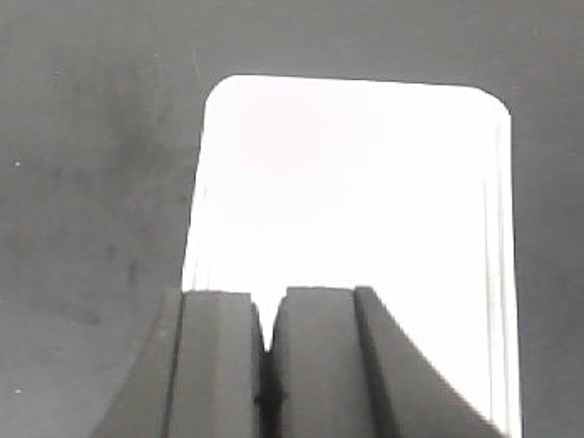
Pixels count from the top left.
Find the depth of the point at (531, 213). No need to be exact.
Roughly 0.39 meters.
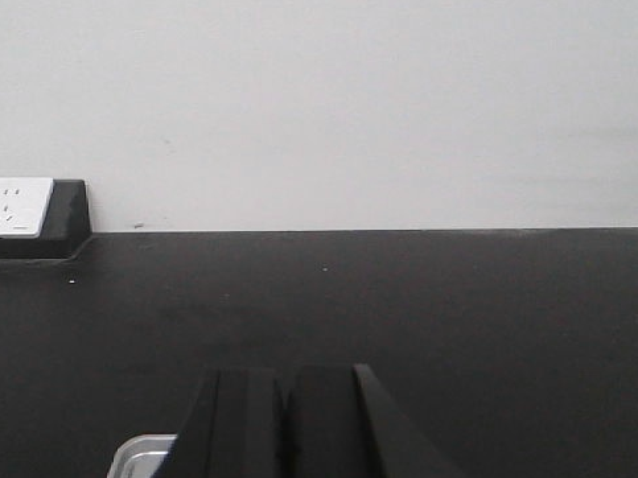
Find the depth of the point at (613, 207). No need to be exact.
Roughly 0.82 meters.
